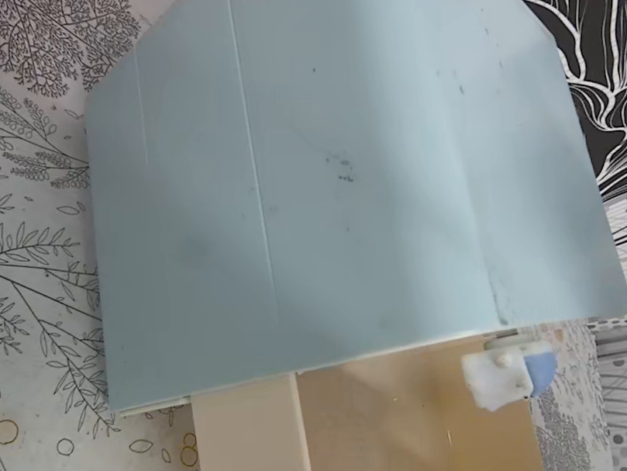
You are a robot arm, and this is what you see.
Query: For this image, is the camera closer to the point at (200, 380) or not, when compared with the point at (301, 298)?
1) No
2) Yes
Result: 1) No
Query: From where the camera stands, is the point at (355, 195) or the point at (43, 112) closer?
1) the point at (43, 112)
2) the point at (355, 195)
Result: 2) the point at (355, 195)
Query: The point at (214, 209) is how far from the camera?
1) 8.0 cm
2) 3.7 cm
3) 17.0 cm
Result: 3) 17.0 cm
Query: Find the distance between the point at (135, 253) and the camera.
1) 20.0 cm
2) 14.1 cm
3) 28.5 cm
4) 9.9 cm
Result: 1) 20.0 cm
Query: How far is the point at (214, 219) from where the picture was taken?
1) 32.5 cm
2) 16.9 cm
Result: 2) 16.9 cm
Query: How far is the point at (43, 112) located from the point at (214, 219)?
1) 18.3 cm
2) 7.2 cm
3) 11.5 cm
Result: 3) 11.5 cm
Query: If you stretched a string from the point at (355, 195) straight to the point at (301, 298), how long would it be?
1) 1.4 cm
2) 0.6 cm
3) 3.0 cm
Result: 3) 3.0 cm
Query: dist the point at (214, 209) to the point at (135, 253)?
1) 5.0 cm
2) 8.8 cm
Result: 1) 5.0 cm
